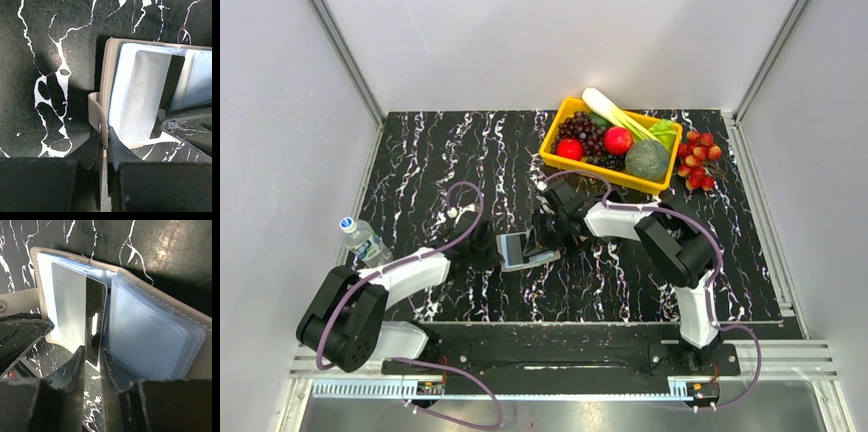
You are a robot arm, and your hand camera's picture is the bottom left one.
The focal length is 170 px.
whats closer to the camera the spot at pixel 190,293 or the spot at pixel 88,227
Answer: The spot at pixel 190,293 is closer to the camera.
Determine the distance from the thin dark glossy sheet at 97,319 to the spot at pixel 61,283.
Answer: They're about 4.3 cm apart.
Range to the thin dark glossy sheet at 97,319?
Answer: That's 12.7 cm.
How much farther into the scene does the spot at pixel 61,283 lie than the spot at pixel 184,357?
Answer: 5.2 cm behind.
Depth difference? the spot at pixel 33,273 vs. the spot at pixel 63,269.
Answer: Around 4.6 cm deeper.
